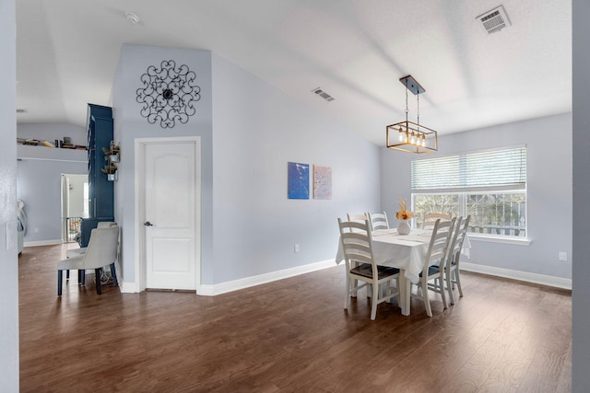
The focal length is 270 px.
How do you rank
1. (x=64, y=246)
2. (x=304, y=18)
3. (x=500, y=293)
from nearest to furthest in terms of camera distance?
(x=304, y=18)
(x=500, y=293)
(x=64, y=246)

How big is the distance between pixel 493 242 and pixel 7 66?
572cm

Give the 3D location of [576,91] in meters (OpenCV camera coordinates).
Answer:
(0.98, -0.36, 0.95)

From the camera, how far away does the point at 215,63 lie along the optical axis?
3523 mm

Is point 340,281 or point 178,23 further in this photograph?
point 340,281

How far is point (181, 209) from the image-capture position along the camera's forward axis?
12.0 feet

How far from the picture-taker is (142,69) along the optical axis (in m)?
3.64

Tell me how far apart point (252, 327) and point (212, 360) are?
1.91 ft

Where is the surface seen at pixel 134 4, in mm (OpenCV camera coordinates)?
(-1683, -2015, 2861)

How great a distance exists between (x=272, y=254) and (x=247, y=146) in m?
1.64

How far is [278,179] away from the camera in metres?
4.26

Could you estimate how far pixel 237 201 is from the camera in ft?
12.3

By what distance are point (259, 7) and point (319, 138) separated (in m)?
2.48

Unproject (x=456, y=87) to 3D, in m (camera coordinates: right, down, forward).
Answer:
(2.07, -1.39, 3.51)

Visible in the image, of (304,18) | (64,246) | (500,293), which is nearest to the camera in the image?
(304,18)

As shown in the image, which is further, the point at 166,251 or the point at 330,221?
the point at 330,221

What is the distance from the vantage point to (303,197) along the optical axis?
15.1ft

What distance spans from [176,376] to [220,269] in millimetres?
1694

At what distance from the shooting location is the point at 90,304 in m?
3.22

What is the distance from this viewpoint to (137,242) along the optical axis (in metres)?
3.59

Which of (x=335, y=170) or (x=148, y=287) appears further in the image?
(x=335, y=170)

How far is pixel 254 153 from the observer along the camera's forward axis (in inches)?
156

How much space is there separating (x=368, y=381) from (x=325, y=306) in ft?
4.25
